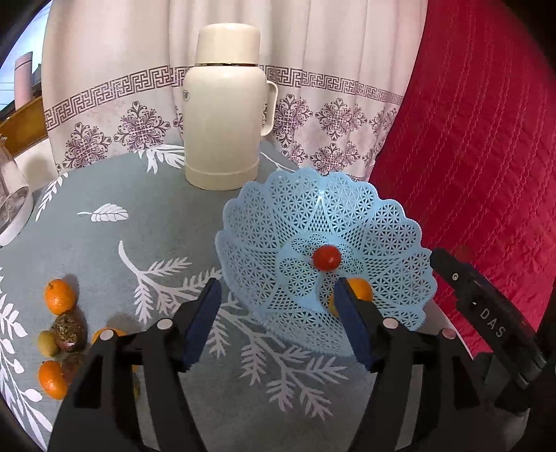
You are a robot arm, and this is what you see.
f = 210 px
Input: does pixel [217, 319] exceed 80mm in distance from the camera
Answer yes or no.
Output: Yes.
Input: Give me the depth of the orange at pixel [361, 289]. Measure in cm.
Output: 16.7cm or so.
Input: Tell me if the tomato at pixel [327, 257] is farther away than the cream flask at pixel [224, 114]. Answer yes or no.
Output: No.
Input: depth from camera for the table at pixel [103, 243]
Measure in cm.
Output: The table at pixel [103, 243] sits about 20.0cm away.
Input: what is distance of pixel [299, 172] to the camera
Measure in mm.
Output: It's about 255mm away.
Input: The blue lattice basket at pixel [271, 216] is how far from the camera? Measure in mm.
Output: It's 243mm away.
